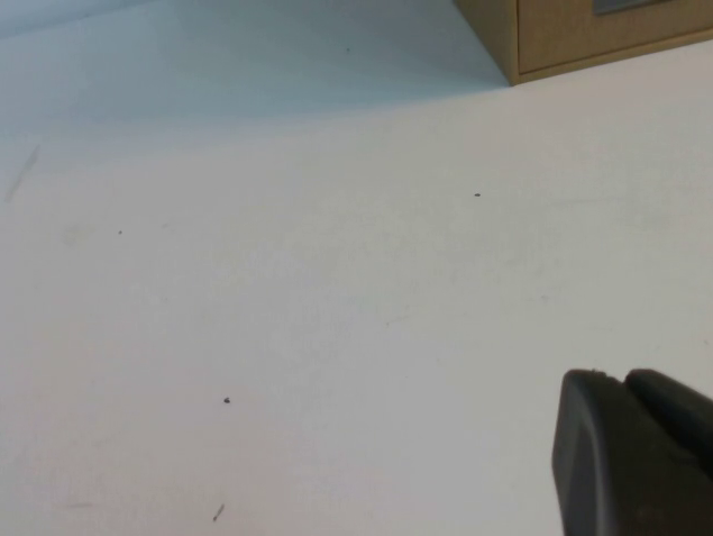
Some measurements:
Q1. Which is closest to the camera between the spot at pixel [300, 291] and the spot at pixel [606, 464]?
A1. spot at pixel [606, 464]

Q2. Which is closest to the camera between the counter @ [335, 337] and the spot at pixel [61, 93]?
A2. counter @ [335, 337]

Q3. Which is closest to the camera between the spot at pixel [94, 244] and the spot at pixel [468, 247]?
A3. spot at pixel [468, 247]

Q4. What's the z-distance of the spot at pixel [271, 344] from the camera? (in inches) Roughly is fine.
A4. 12

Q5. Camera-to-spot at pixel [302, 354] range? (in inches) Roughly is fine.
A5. 11

